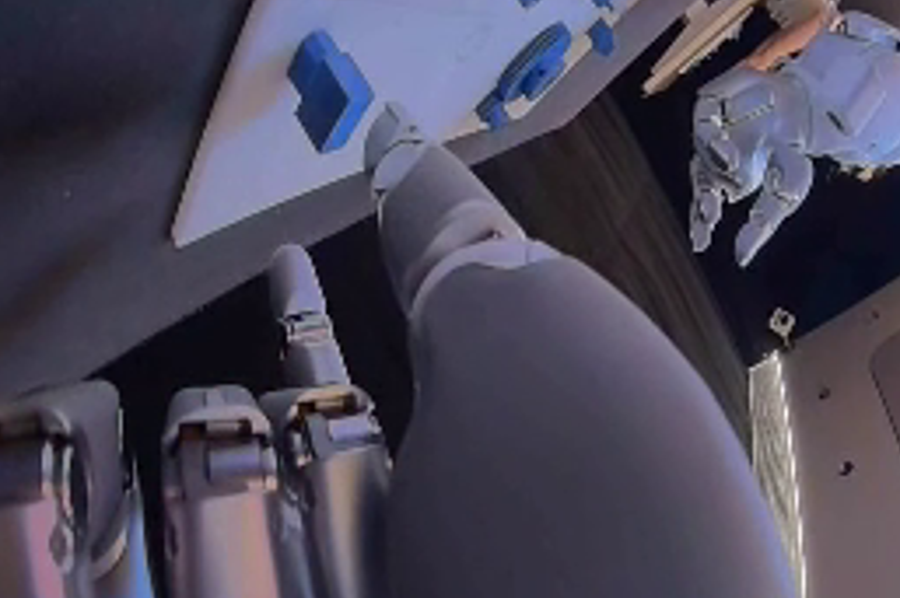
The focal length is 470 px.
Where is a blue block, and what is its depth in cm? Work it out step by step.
Location: (334, 96)
Endpoints: (298, 120), (355, 63)
Apparent span = √((355 - 298)² + (120 - 63)²) = 81 px
Actual span ≈ 2.3 cm
Depth = focal length × actual span / apparent span = 470 × 2.3 / 81 = 13.3 cm
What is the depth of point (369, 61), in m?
0.166
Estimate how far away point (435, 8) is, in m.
0.143
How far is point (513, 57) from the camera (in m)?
0.280
